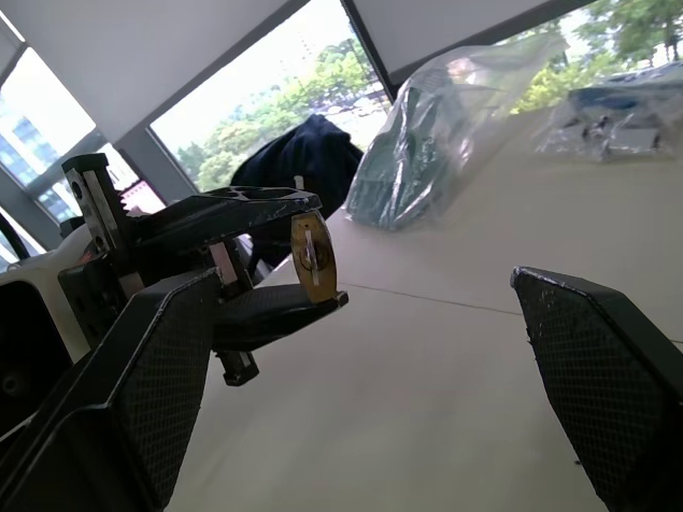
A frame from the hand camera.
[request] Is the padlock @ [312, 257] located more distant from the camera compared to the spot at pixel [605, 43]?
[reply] No
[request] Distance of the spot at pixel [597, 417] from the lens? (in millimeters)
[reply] 71 mm, roughly.
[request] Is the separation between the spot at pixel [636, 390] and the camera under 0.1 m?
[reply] Yes
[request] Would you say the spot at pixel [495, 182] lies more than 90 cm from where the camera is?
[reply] No
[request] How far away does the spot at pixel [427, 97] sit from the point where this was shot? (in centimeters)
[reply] About 52.6 cm from the camera.
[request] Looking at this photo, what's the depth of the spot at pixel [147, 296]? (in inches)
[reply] Approximately 3.0 in.
